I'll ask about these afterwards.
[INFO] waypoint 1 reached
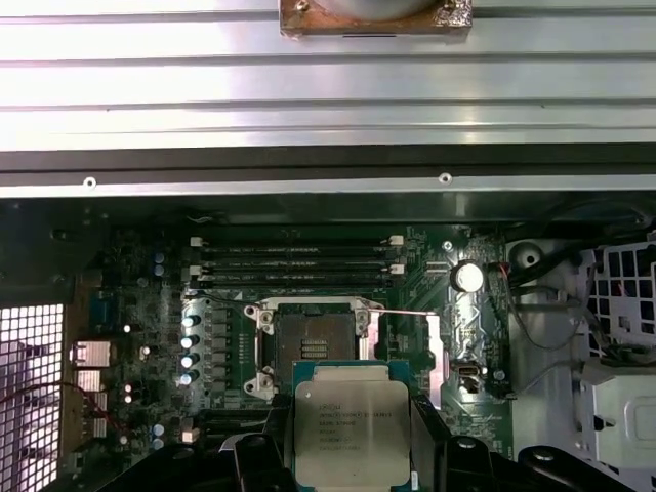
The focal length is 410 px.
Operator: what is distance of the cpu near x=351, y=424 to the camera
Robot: 14.9 cm
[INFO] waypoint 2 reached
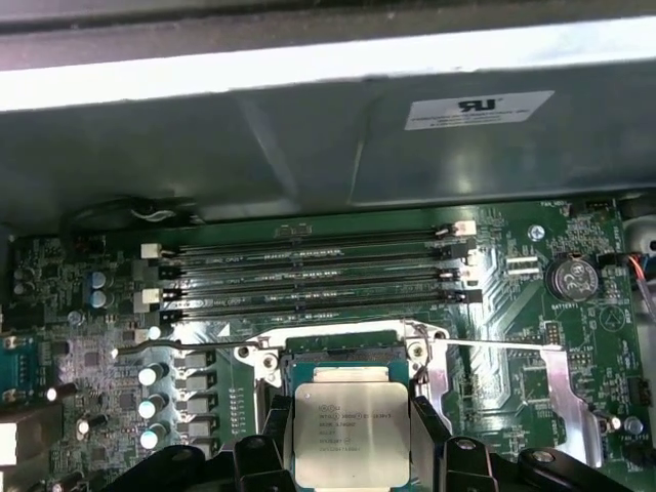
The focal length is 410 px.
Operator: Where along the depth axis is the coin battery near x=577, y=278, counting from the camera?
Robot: 19.0 cm
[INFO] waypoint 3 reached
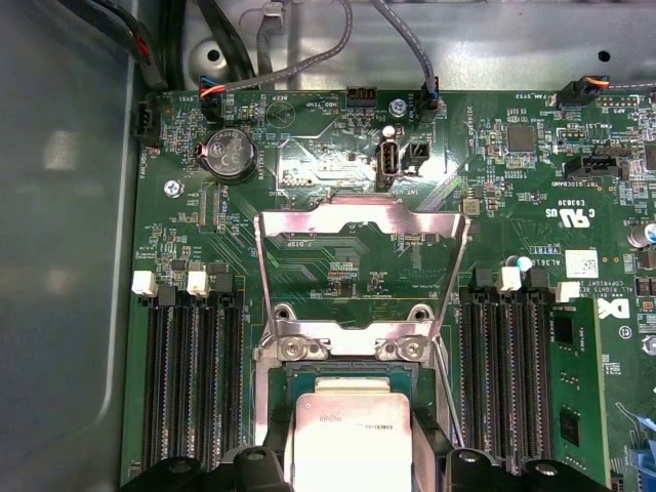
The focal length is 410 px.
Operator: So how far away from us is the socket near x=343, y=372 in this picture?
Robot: 15.4 cm
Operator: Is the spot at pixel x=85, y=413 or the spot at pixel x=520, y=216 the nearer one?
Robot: the spot at pixel x=85, y=413
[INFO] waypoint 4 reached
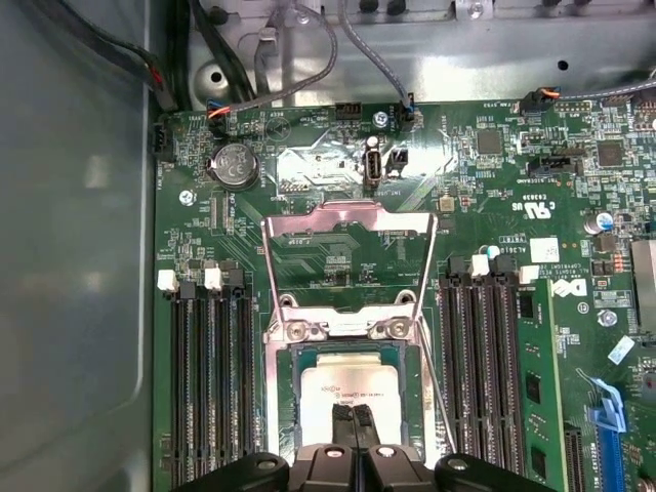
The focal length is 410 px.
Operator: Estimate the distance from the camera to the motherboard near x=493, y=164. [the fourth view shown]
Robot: 19.5 cm
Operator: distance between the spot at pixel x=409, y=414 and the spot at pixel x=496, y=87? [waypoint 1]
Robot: 28.8 cm
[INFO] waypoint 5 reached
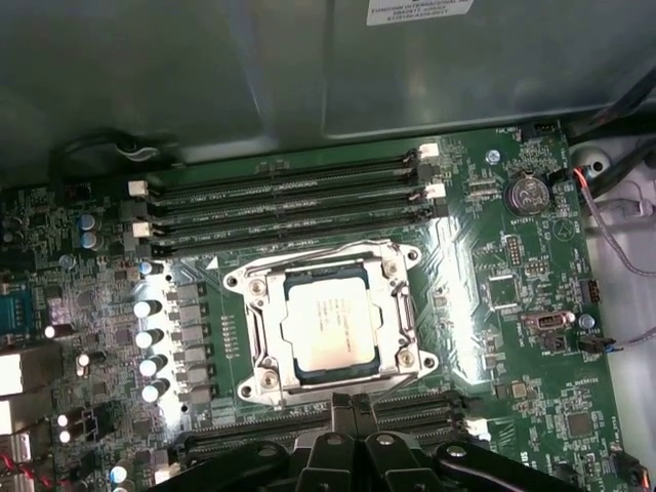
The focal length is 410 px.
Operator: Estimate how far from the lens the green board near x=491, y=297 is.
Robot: 21.3 cm
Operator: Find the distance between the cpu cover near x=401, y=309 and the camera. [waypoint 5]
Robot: 20.4 cm
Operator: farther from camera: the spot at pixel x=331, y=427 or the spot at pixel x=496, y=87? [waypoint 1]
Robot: the spot at pixel x=496, y=87
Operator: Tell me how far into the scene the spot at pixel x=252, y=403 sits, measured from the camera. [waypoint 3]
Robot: 15.8 cm
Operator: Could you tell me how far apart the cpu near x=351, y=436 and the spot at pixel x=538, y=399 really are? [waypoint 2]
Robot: 10.1 cm
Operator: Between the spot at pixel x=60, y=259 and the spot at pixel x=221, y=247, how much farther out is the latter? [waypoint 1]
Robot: 7.0 cm
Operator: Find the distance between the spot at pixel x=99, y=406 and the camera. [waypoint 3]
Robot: 14.9 cm
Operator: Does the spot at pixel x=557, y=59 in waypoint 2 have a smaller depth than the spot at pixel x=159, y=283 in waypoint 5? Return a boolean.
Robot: true
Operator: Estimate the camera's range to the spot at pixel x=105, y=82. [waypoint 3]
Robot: 15.2 cm
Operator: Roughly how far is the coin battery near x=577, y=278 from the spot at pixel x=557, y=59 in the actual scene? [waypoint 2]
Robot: 16.8 cm
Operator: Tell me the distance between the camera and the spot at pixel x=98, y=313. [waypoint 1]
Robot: 29.3 cm
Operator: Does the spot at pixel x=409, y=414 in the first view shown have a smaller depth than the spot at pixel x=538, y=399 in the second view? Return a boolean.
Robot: true
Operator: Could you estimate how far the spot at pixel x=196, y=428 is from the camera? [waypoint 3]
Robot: 15.7 cm
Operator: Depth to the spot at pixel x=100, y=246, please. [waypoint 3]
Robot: 15.0 cm
